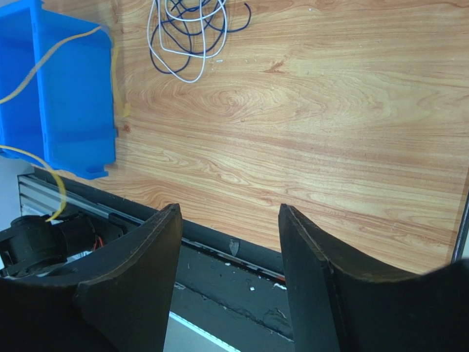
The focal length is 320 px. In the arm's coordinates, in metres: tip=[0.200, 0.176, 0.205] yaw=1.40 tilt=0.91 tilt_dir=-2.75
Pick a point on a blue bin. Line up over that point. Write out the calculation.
Blue bin: pixel (54, 121)
Spot straight below the gripper: (344, 166)
Gap right in the image ≈ -0.350 m
Gap up in the image ≈ 0.050 m
Image right, in the arm's axes = (cos(yaw), sin(yaw)) = (cos(1.40), sin(1.40)) = (0.170, 0.985)
Image up, in the arm's axes = (-sin(yaw), cos(yaw)) = (-0.985, 0.170)
Move = gap right · image right + gap up · image up = -0.350 · (0.170, 0.985) + 0.050 · (-0.985, 0.170) = (-0.109, -0.336) m
New position = tip + move = (0.200, 0.176) + (-0.109, -0.336) = (0.091, -0.160) m
Length of the move = √((-0.109)² + (-0.336)²) = 0.353 m
Lined up to begin with (within 0.02 m)? 0.353 ≥ 0.02, so no
